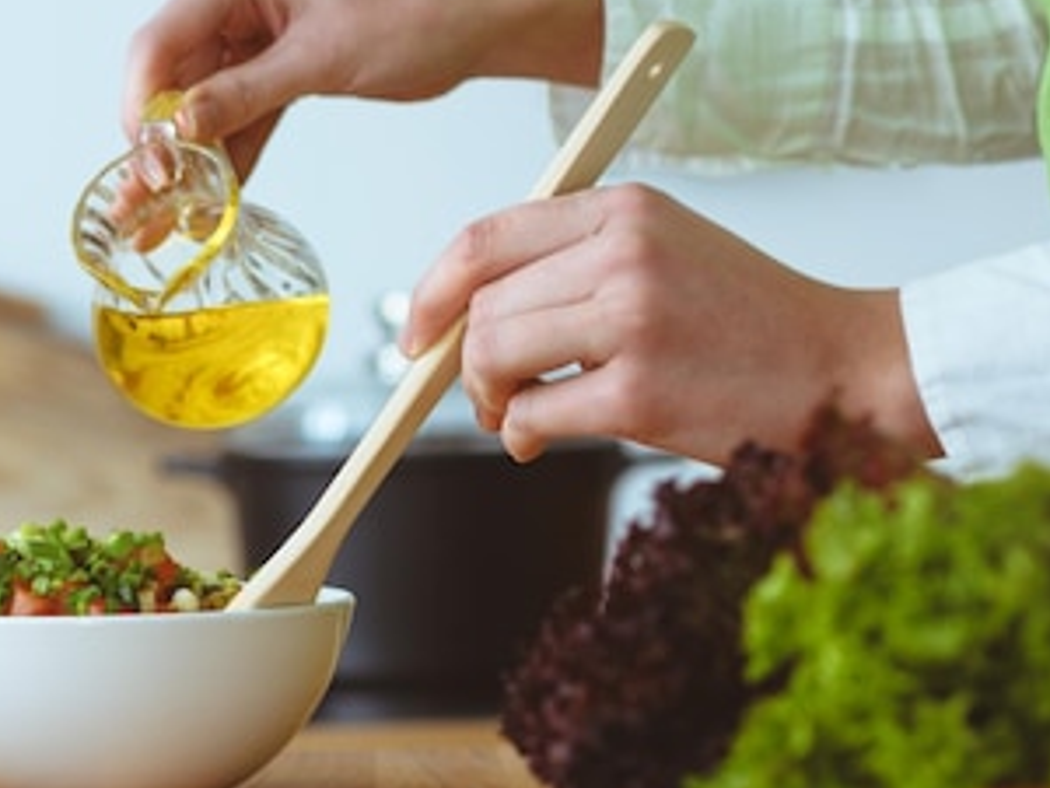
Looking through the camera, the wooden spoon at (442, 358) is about 156.3 cm away.
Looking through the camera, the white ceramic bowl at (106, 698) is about 158.4 cm away.
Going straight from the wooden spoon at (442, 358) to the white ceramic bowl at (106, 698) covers 15.9 cm.
